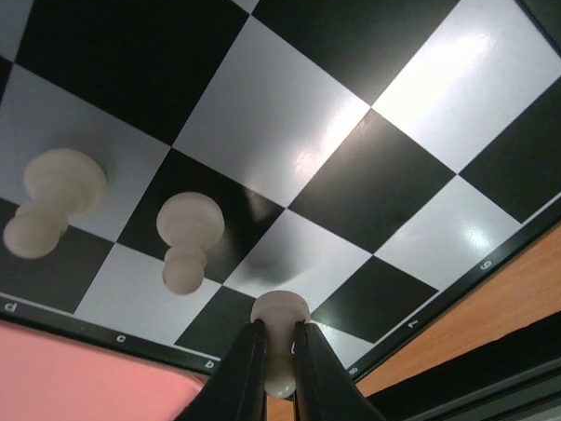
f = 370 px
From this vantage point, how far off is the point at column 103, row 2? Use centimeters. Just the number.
6.3

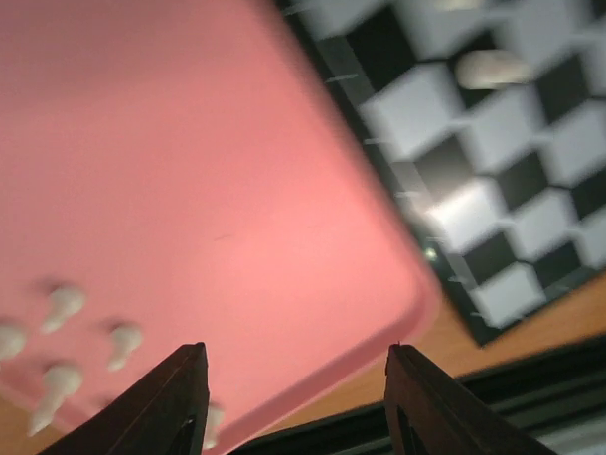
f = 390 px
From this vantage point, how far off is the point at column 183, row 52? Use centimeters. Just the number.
16.1

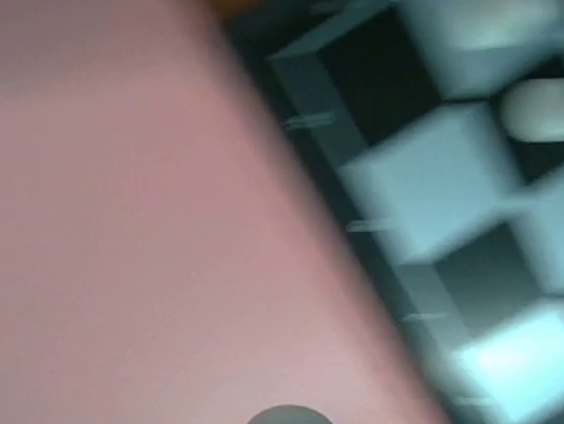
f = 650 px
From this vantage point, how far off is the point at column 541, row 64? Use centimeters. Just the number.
16.4

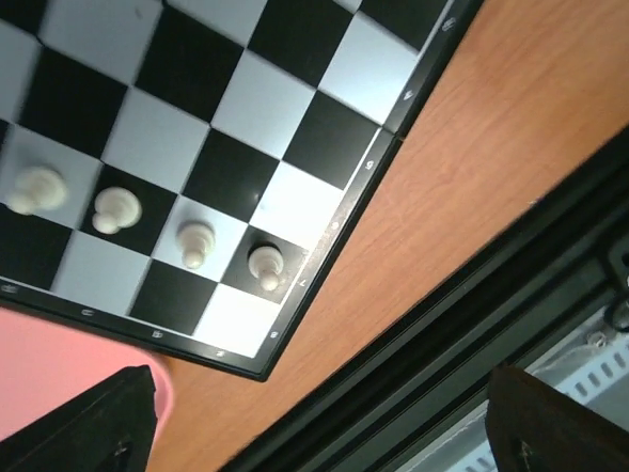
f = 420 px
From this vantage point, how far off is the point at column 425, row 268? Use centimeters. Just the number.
23.0

